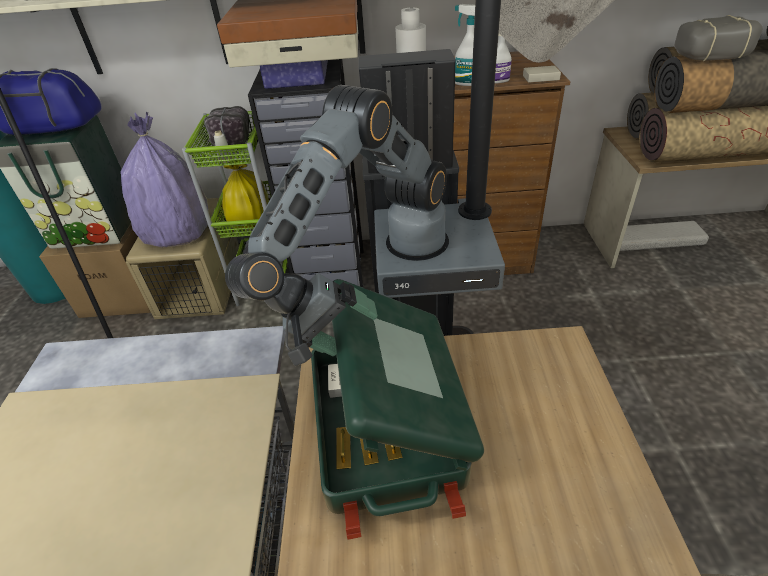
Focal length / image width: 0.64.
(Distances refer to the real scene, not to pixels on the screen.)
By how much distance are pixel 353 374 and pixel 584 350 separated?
0.616 metres

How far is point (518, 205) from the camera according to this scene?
221.9 centimetres

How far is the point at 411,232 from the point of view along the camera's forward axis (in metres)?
1.175

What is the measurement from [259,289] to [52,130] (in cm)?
176.6

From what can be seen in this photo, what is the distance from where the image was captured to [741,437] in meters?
1.760

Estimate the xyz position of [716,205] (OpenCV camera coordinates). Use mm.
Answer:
(1820, -451, 2747)

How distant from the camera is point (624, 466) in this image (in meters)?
0.939

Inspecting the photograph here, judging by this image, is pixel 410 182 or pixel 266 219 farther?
pixel 410 182

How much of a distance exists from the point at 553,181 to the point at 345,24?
4.705ft

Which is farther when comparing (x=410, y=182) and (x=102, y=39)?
(x=102, y=39)

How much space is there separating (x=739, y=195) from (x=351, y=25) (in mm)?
2320

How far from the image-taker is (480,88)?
111.9 centimetres

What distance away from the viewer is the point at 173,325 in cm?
237.6

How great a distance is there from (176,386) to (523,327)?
1544mm

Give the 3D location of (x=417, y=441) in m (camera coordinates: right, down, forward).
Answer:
(0.053, 0.243, 0.794)

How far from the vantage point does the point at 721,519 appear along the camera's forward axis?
5.104 feet

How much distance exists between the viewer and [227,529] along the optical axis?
874 mm

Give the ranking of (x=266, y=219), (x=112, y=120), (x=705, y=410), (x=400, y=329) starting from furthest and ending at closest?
(x=112, y=120) > (x=705, y=410) > (x=400, y=329) > (x=266, y=219)

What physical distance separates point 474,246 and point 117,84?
1878 millimetres

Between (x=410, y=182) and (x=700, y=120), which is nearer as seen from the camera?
(x=410, y=182)

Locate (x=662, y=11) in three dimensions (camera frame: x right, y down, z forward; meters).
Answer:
(1.167, -1.159, 2.104)

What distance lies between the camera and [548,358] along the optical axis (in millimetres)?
1146

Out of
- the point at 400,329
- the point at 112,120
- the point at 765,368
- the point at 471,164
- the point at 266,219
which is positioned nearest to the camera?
the point at 266,219
